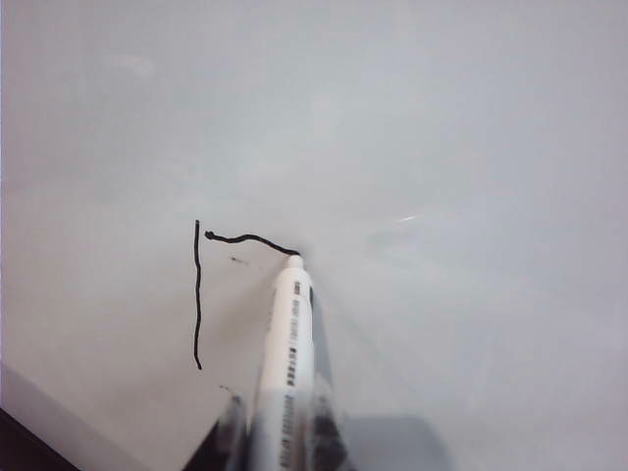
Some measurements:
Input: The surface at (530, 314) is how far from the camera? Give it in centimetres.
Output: 14.5 cm
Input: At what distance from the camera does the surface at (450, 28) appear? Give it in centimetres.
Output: 13.3 cm
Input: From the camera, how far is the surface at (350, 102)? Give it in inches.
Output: 6.0 in
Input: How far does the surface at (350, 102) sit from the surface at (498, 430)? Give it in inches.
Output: 5.2 in
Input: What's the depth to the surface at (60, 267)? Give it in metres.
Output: 0.284 m
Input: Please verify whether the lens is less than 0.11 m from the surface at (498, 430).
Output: no
